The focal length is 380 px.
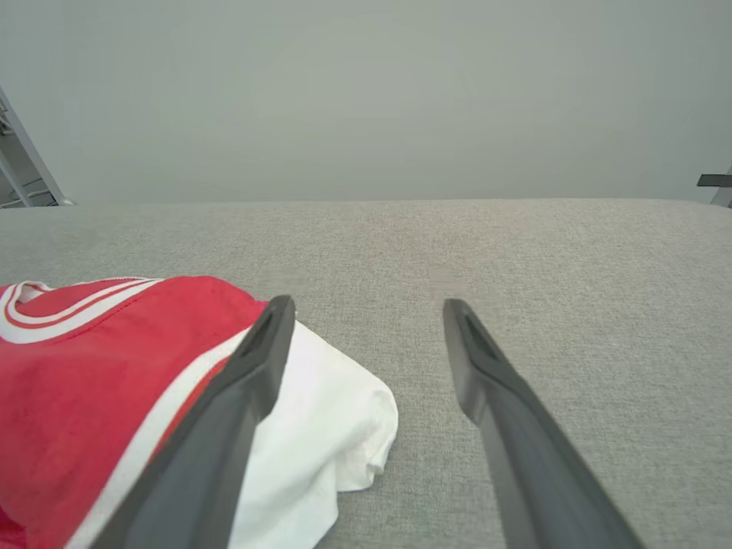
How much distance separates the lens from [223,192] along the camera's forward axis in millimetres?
676

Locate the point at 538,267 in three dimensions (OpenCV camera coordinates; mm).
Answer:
(131, -5, 285)

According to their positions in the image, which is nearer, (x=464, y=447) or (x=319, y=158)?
(x=464, y=447)

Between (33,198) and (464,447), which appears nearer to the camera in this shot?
(464,447)

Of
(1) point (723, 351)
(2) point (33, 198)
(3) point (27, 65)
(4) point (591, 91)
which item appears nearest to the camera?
(1) point (723, 351)

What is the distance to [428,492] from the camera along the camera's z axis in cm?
16.5

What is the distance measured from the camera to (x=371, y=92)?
21.13 inches

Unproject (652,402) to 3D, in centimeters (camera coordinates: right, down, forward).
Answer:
(14.9, 6.7, 19.4)

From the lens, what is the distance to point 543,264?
288 millimetres

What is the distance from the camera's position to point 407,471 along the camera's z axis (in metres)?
0.172

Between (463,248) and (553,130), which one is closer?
(463,248)

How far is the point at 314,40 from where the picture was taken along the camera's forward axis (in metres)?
0.501

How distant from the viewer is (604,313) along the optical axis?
24.5cm

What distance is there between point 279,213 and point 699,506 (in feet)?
1.204

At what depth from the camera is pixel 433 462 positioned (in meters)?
0.175

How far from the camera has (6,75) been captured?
1.907 ft

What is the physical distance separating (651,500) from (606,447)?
0.026 m

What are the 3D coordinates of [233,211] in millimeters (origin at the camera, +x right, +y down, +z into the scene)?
(-142, -67, 397)

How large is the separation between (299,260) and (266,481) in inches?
7.23

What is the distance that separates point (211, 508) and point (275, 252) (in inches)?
10.60

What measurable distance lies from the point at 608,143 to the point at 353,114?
374 millimetres

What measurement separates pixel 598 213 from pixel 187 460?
399 mm

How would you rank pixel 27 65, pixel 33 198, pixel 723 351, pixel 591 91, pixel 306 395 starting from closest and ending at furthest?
pixel 306 395
pixel 723 351
pixel 591 91
pixel 27 65
pixel 33 198
